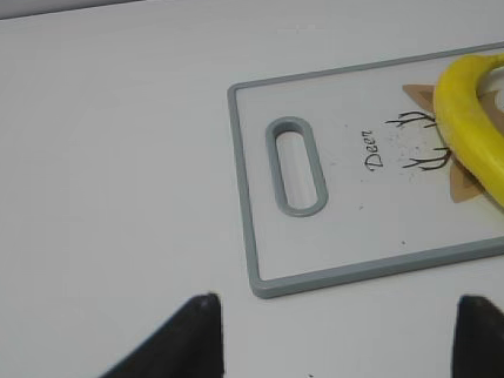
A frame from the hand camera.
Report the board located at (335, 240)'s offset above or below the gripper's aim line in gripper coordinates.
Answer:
111 mm down
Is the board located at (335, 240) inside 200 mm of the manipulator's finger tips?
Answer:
nope
